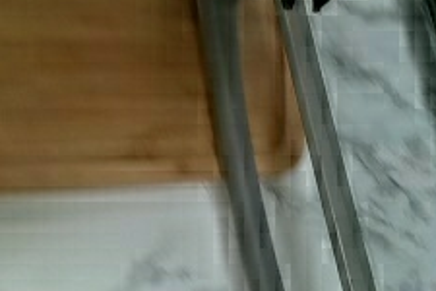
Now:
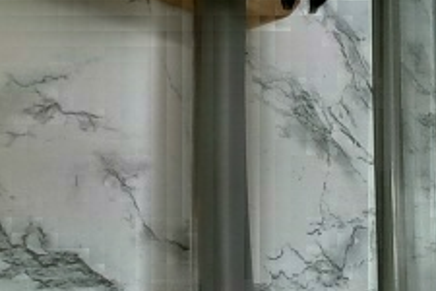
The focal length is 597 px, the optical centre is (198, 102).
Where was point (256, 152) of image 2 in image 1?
[307, 259]
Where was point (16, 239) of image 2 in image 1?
out of view
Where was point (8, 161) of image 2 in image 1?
out of view
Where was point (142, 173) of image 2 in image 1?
out of view
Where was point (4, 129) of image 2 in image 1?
out of view
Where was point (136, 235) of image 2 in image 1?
out of view
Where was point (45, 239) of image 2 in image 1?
out of view
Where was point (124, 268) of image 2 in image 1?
out of view
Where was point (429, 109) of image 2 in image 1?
out of view
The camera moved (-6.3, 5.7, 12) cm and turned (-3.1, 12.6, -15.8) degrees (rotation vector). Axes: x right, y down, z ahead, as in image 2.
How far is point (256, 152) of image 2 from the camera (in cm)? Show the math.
In image 1: (307, 259)
Lens distortion: small
Without the rotation = (307, 259) rotated by (3.1, -12.6, 15.8) degrees = (134, 229)
Parallax in x = 134 - 256 = -122 px
Pixels from centre = 134 - 198 = -64 px
Depth = (focal length * move right - pixels from centre * move ahead) / parallax = (597 * (-6.3) - (-64) * 12) / (-122) = (-3761.1 - (-768)) / (-122) = -2993.1 / (-122) = 24.5 cm
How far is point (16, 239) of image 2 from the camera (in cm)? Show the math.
In image 1: out of view, so can't triangulate
Depth ~ 17.8 cm
